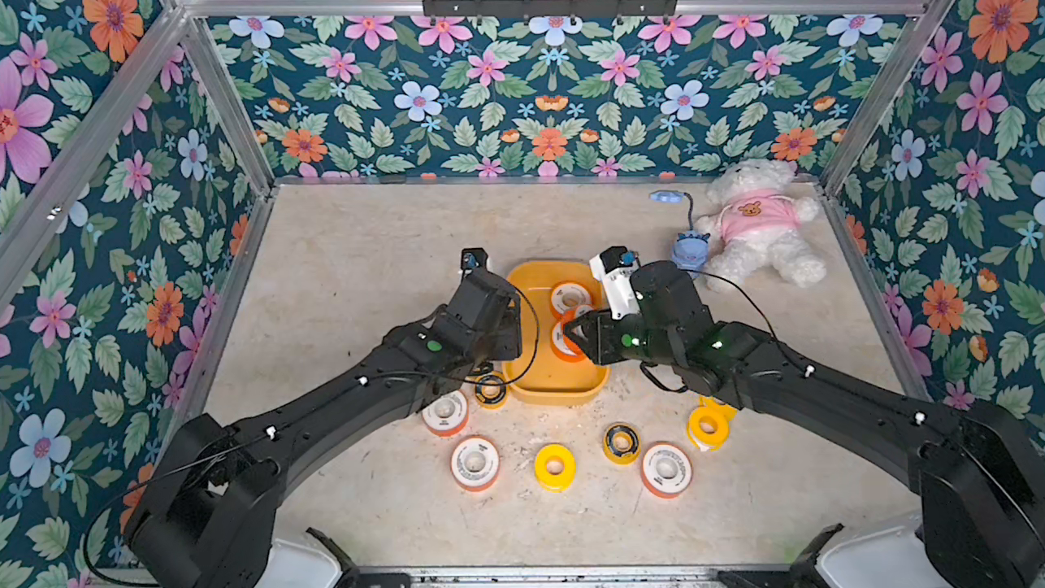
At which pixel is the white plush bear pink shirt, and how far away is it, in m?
(756, 219), 1.052 m
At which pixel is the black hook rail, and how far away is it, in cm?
(475, 6), 93.7 cm
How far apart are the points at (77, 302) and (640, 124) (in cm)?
94.9
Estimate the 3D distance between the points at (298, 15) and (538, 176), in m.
0.546
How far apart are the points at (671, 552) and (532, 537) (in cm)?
18.7
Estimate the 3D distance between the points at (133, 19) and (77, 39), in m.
0.126
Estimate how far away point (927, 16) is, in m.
0.954
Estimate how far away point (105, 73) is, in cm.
81.4
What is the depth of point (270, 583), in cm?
53.9
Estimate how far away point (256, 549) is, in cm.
44.3
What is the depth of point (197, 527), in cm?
44.9
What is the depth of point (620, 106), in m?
1.130
